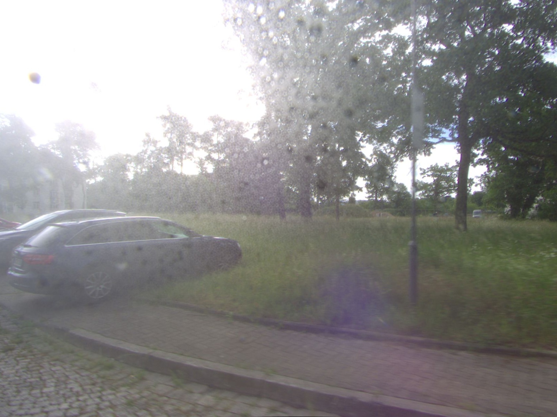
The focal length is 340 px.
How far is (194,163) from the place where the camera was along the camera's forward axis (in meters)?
68.7

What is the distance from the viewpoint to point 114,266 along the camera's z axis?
641 centimetres

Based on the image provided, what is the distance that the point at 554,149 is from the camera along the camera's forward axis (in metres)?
19.0

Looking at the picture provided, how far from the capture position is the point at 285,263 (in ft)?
21.2

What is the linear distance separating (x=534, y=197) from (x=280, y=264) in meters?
45.5

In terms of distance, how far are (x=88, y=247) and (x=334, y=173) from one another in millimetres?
29699

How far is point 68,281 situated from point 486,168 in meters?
49.7

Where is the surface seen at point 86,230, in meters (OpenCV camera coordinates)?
(-3.41, 0.39, 6.24)

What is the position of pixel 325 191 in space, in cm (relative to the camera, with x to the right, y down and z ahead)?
(435, -149, 3131)

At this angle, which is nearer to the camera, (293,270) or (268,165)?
(293,270)

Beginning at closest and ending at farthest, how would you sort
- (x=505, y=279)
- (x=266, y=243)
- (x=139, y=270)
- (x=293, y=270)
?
1. (x=505, y=279)
2. (x=293, y=270)
3. (x=139, y=270)
4. (x=266, y=243)

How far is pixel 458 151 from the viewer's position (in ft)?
75.5

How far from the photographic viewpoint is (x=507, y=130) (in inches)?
831

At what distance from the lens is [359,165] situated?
3113 cm

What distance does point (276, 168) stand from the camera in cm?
2784

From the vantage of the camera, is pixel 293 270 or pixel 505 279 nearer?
pixel 505 279

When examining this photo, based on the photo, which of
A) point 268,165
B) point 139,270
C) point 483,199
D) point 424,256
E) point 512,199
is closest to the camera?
point 424,256

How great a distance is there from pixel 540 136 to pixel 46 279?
20.7 meters

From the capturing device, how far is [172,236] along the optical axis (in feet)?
25.0

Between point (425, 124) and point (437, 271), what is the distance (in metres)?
2.07

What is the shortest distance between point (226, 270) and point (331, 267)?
111 inches

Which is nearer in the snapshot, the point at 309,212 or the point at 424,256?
the point at 424,256

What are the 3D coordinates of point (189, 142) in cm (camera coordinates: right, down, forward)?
(-1686, -1206, 6615)
